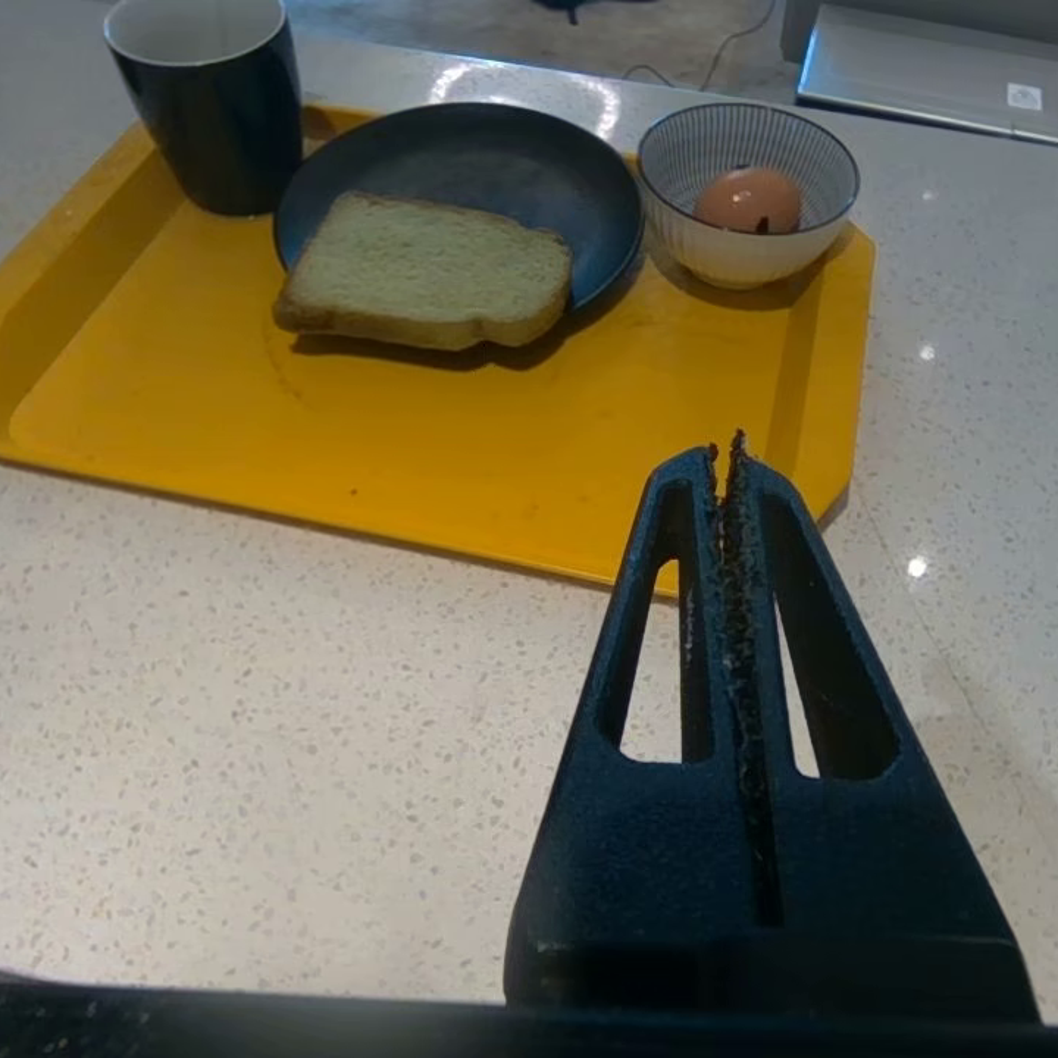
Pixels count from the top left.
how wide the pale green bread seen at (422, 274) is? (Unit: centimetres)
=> Around 13.6 centimetres.
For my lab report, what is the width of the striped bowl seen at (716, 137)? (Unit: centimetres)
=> Around 11.2 centimetres.
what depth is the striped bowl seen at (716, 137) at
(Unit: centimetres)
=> Around 51.7 centimetres.
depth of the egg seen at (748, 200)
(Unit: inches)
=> Around 19.6 inches.
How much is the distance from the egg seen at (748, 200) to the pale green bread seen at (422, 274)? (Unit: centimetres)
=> Around 17.7 centimetres.
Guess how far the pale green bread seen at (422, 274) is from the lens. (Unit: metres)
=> Around 0.469 metres.
